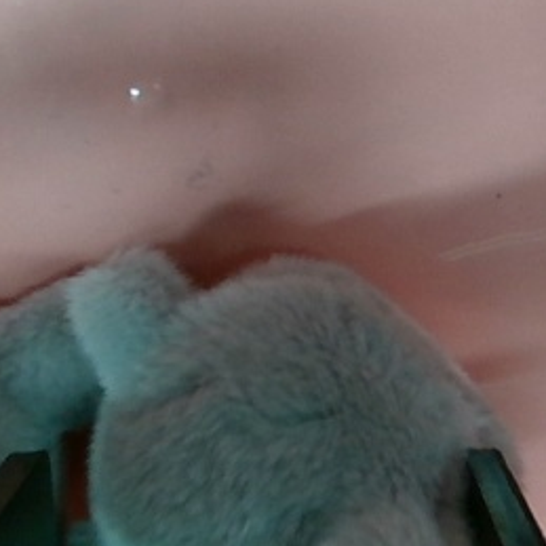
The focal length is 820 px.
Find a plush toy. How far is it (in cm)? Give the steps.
Pixel: (287, 429)
Opposite edges: (89, 466), (462, 466)
Apparent span = 462 - 89 = 373 px
Physical span ~ 6.4 cm
Depth = focal length * physical span / apparent span = 820 * 6.4 / 373 = 14.1 cm
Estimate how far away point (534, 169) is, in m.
0.18
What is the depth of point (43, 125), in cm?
18.2
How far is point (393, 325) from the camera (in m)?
0.15
